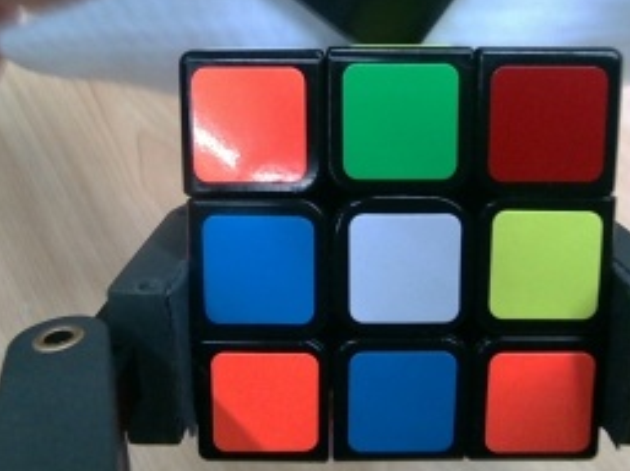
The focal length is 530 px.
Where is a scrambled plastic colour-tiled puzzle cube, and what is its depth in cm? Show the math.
Position in the image: (398, 170)
Edges: (192, 253), (609, 253)
Apparent span = 609 - 192 = 417 px
True span ≈ 5.9 cm
Distance = focal length · true span / apparent span = 530 · 5.9 / 417 = 7.5 cm
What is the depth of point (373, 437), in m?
0.08
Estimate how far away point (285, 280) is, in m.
0.08
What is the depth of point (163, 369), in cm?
7.1
